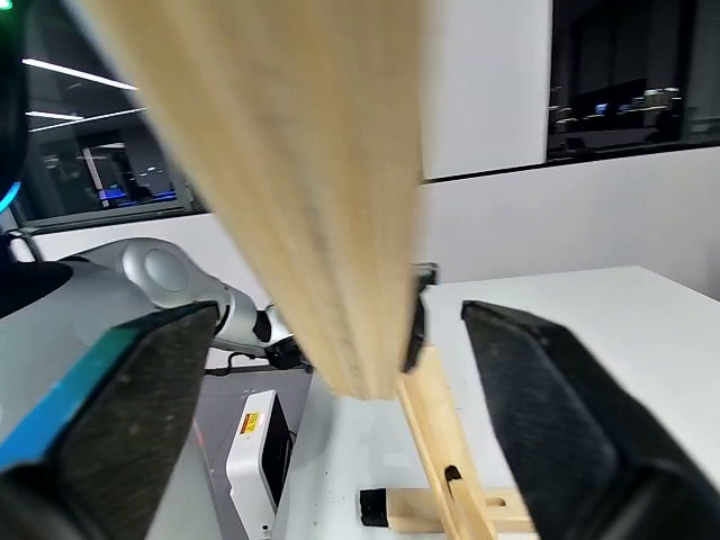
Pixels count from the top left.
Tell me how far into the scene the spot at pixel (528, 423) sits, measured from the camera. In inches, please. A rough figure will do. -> approx. 3 inches
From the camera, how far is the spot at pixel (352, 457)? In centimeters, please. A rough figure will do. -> approx. 43 centimeters
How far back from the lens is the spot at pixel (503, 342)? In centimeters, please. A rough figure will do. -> approx. 8 centimeters
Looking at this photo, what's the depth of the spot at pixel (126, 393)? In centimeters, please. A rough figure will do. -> approx. 6 centimeters
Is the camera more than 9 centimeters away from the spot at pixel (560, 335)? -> no
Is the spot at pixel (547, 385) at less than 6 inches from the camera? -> yes
